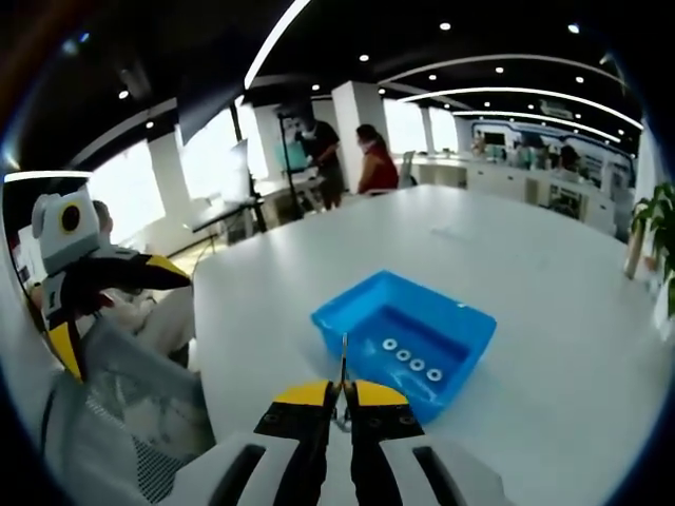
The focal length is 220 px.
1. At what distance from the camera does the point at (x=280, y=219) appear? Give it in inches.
Depth: 114.5 in.
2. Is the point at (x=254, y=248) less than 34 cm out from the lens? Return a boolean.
false
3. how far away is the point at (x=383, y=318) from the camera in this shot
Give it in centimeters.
Estimated at 28.8 cm.
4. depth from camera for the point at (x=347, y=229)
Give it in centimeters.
The point at (x=347, y=229) sits about 63.0 cm away.
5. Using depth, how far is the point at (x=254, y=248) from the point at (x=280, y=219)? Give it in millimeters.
Estimated: 2430 mm.
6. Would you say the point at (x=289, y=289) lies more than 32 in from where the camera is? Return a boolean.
false
